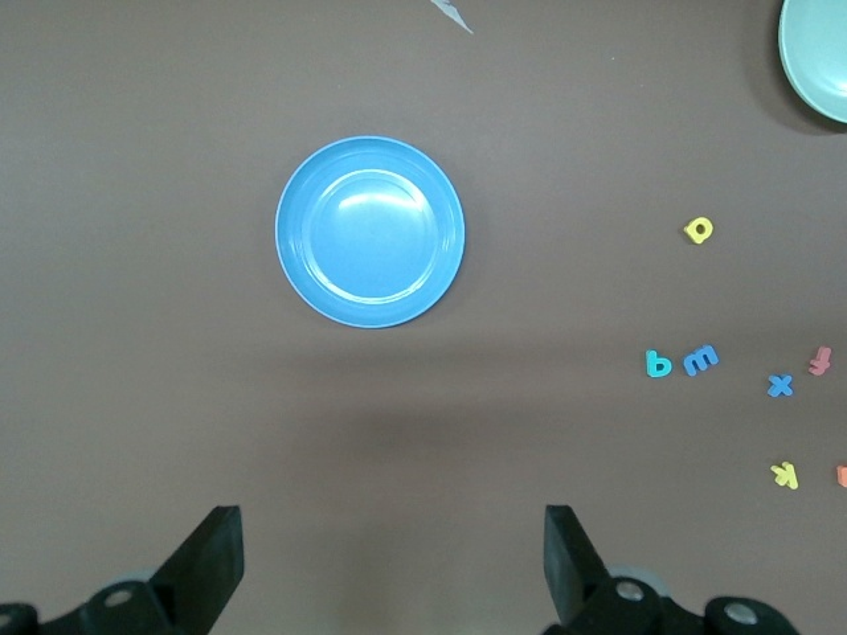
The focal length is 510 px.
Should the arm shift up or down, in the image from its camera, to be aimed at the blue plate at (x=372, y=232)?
up
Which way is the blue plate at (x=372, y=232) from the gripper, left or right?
left
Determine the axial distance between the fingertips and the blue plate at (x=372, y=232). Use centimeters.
40.0
